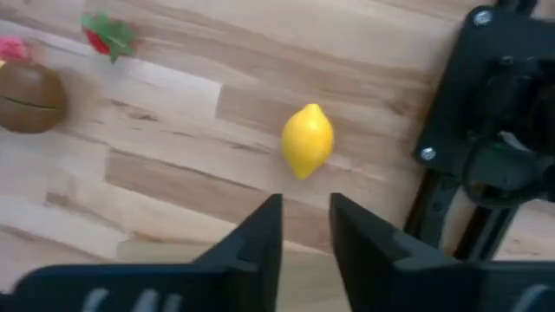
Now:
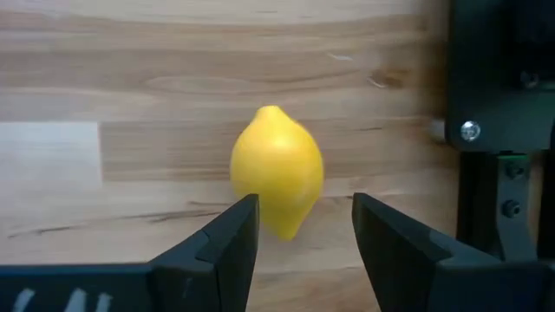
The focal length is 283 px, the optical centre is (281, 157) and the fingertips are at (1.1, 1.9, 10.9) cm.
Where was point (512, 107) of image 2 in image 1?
[459, 148]
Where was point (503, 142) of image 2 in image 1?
[447, 167]
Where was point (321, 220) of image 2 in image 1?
[323, 177]
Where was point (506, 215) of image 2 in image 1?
[434, 210]
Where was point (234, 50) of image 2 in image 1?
[307, 65]
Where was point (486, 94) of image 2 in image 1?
[445, 136]
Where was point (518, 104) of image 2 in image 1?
[463, 147]
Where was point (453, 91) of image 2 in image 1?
[425, 127]
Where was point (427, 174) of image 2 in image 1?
[399, 173]
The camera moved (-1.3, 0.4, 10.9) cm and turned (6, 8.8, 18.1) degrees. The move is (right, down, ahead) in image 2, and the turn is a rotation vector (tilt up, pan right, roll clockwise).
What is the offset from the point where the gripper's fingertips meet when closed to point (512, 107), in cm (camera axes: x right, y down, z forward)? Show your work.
Match in image 1: (459, 148)
Lens distortion: small
Without the rotation = (459, 148) rotated by (-6, -8.8, -18.1) degrees = (397, 133)
Shift in x = 397 - 512 = -115 px
Pixels from centre = 397 - 281 = 116 px
Depth = (focal length * move right - pixels from centre * move ahead) / shift = (283 * (-1.3) - 116 * 10.9) / (-115) = (-367.9 - 1264.4) / (-115) = -1632.3 / (-115) = 14.2 cm
Right of the camera: about 11.8 cm
Down from the camera: about -2.5 cm
Offset = (right, down, depth) - fingertips = (11.8, -2.5, 14.2) - (1.1, 1.9, 10.9) = (10.7, -4.4, 3.3) cm
If I closed now, would that point be between the fingertips? no
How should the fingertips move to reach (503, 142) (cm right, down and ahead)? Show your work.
Match in image 1: (447, 167)
Lens distortion: small
Without the rotation = (447, 167) rotated by (-6, -8.8, -18.1) degrees = (393, 153)
Shift in x = 393 - 503 = -110 px
Pixels from centre = 393 - 281 = 112 px
Depth = (focal length * move right - pixels from centre * move ahead) / shift = (283 * (-1.3) - 112 * 10.9) / (-110) = (-367.9 - 1220.8) / (-110) = -1588.7 / (-110) = 14.4 cm
Right of the camera = (x - centre x) * depth / focal length = (503 - 281) * 14.4 / 283 = 11.3 cm
Down from the camera = (y - centre y) * depth / focal length = (142 - 157) * 14.4 / 283 = -0.8 cm
Offset = (right, down, depth) - fingertips = (11.3, -0.8, 14.4) - (1.1, 1.9, 10.9) = (10.2, -2.7, 3.5) cm
If I closed now, would that point be between the fingertips? no
